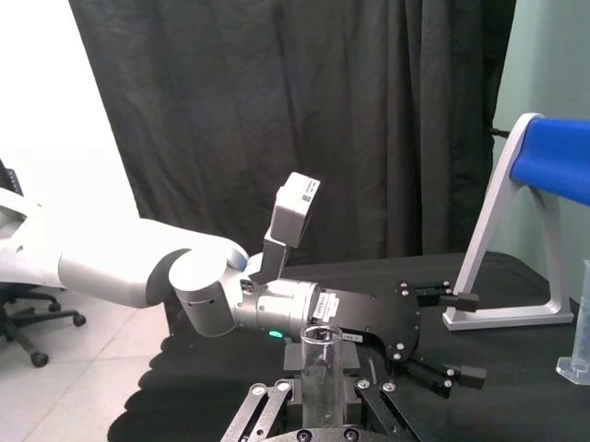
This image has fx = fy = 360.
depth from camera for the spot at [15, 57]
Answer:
1916 mm
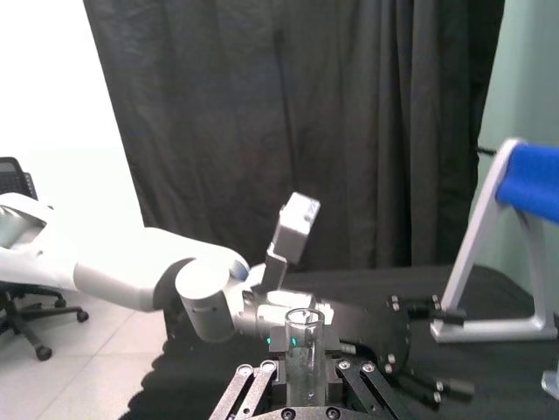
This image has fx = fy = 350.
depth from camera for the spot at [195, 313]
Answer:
369 mm
